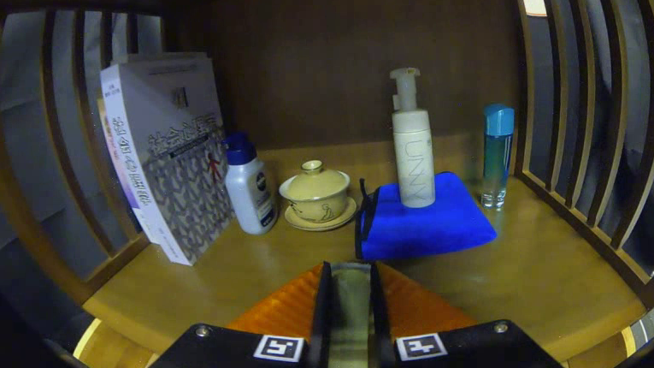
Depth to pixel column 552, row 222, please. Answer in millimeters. 247 mm
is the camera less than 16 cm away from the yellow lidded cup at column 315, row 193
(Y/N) N
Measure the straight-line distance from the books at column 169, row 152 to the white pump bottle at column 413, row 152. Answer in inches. 10.5 in
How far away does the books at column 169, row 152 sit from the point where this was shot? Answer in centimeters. 26.1 cm
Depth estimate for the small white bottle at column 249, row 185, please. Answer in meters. 0.305 m
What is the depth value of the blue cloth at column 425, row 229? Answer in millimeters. 271 mm
